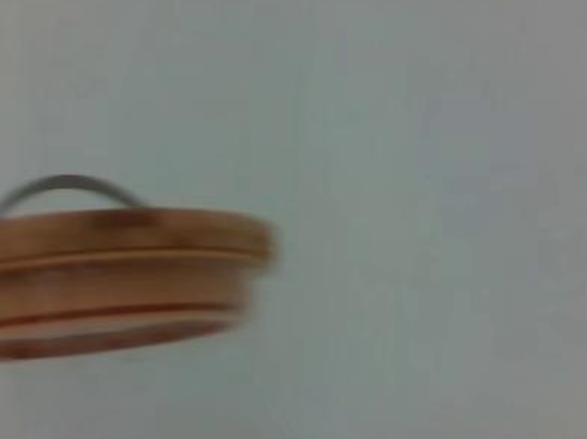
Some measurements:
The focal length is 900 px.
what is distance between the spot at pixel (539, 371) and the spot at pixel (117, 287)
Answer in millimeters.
260
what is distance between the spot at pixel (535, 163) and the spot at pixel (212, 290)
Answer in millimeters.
234
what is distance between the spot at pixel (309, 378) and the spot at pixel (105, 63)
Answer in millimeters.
199
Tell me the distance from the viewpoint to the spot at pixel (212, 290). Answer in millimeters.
298
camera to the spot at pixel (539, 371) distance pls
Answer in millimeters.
457
